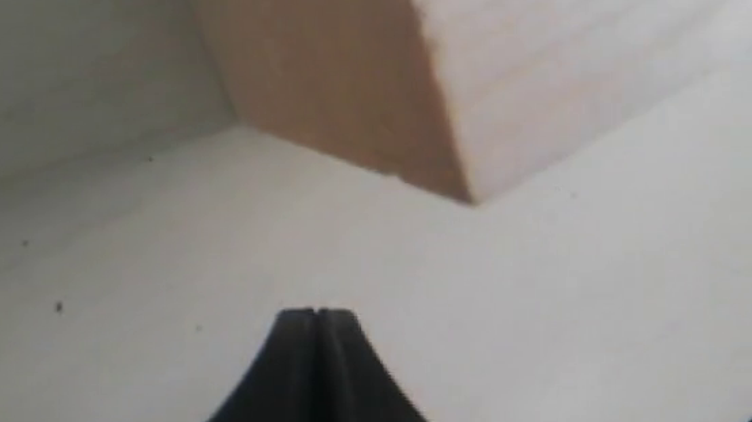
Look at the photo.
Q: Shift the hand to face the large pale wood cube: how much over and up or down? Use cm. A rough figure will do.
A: 1 centimetre right; 6 centimetres up
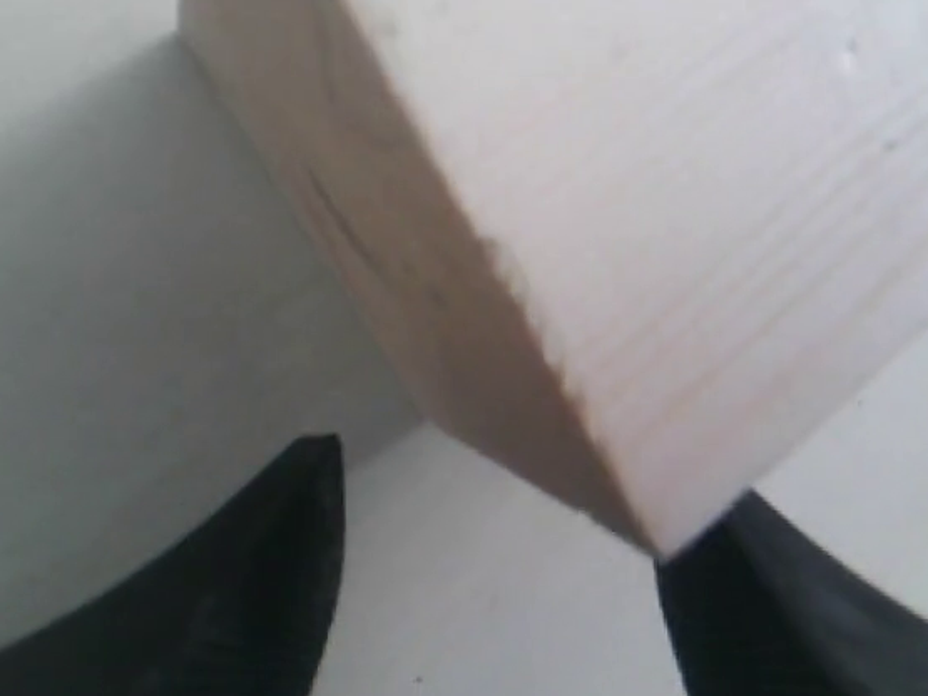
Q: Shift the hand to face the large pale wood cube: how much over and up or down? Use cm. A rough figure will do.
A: 1 centimetre right; 6 centimetres up
